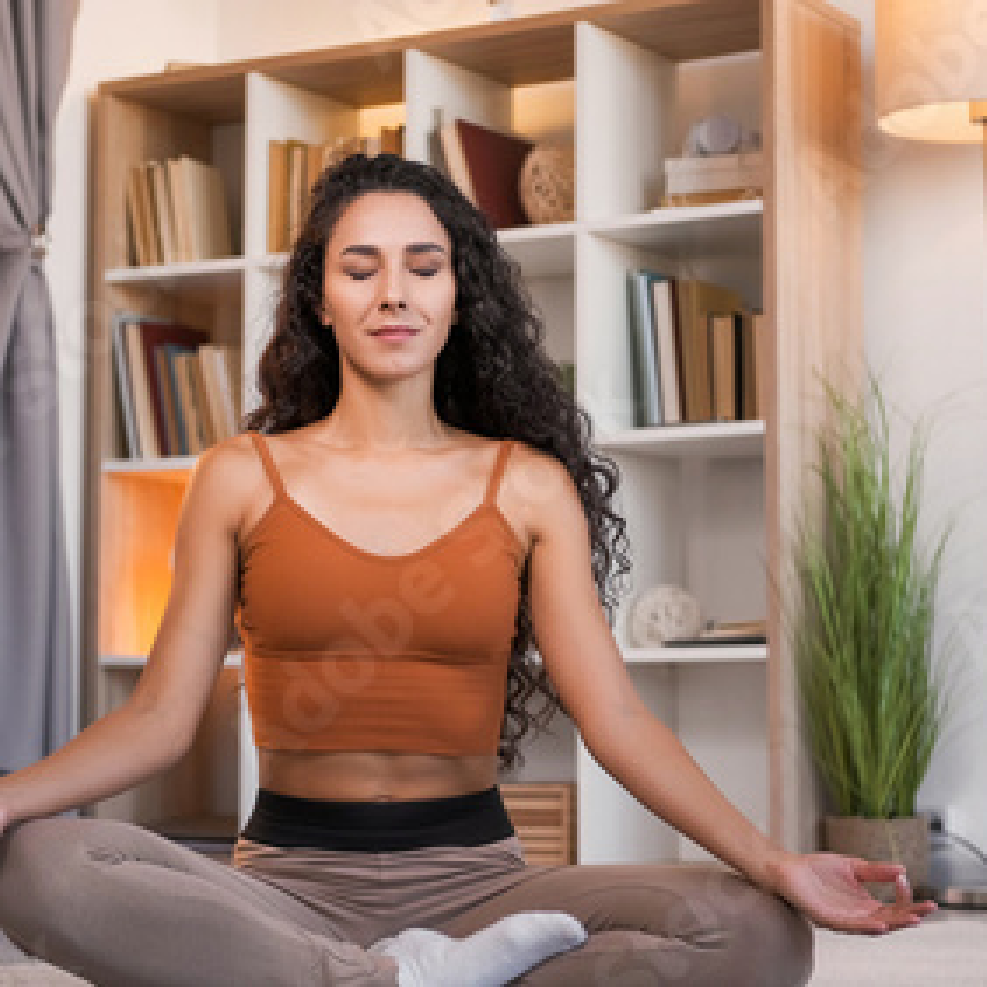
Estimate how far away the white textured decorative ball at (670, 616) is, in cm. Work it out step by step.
Edges: (627, 618), (704, 618)
Real size ~ 14.8 cm
Size in pixels = 704 - 627 = 77 px
Focal length ~ 2100 px
Depth = focal length * real size / size in pixels = 2100 * 14.8 / 77 = 403.6 cm
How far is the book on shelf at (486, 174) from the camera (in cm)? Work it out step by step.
Edges: (493, 128), (493, 228)
Real size ~ 20.5 cm
Size in pixels = 228 - 128 = 100 px
Depth = focal length * real size / size in pixels = 2100 * 20.5 / 100 = 430.5 cm
